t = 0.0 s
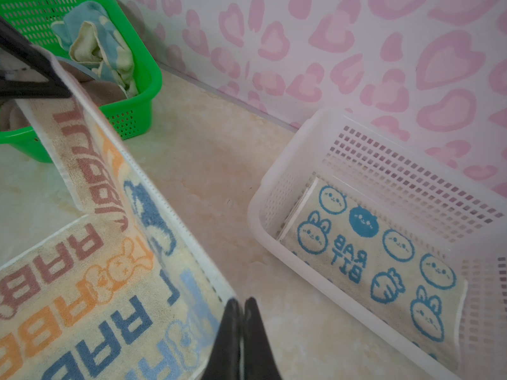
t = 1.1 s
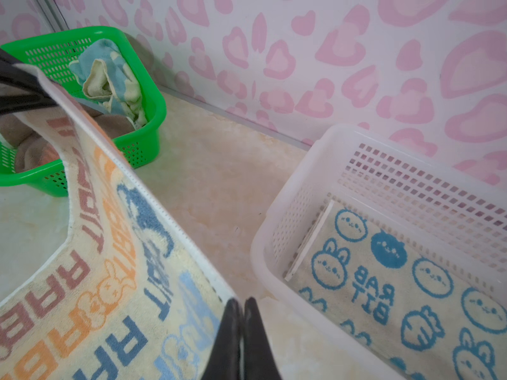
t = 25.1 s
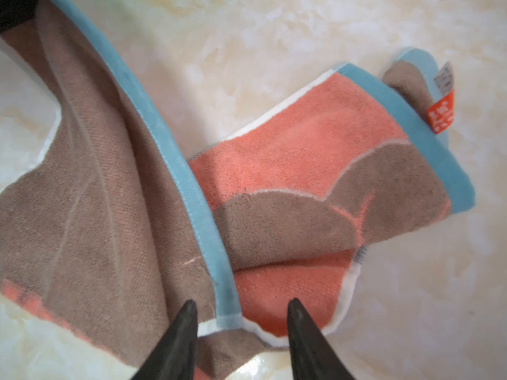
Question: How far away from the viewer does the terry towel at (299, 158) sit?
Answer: about 14.4 cm

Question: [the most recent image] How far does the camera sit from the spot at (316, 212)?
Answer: about 13.8 cm

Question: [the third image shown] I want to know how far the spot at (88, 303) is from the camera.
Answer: about 13.0 cm

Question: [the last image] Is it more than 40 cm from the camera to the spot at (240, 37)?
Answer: no

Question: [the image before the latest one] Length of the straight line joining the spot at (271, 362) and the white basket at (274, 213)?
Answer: about 18.3 cm

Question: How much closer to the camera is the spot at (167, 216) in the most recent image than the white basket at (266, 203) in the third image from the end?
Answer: 14.1 cm

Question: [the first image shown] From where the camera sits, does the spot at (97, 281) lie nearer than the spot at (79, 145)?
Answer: no

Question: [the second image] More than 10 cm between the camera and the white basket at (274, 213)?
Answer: yes

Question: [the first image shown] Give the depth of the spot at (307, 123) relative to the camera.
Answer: about 33.1 cm

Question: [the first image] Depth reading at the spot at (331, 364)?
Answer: about 27.7 cm

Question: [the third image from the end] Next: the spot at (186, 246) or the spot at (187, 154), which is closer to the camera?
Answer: the spot at (186, 246)

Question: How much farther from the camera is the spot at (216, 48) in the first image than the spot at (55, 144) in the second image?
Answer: 26.4 cm

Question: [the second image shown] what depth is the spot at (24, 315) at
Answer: about 24.3 cm

